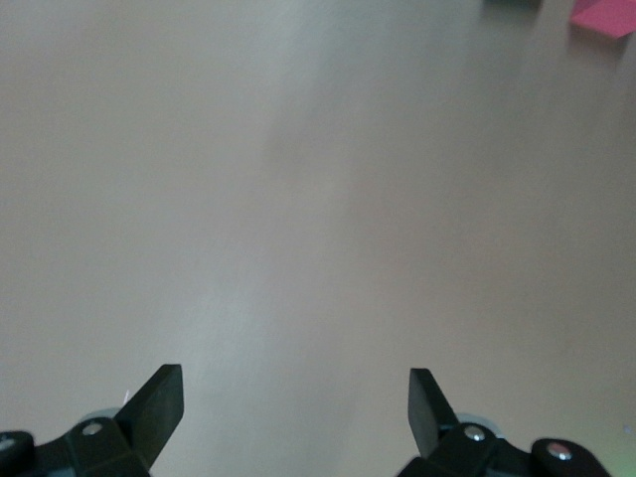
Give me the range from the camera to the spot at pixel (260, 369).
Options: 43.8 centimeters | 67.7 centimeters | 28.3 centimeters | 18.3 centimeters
43.8 centimeters
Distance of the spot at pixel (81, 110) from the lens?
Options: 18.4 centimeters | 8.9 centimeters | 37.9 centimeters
37.9 centimeters
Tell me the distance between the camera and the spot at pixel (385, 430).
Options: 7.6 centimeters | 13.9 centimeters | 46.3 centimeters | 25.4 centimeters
46.3 centimeters
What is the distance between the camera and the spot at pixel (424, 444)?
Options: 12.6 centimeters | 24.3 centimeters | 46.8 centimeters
12.6 centimeters
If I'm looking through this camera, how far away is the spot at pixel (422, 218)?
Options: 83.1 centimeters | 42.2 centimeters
42.2 centimeters
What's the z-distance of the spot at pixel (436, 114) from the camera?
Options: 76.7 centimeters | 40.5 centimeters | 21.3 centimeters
40.5 centimeters
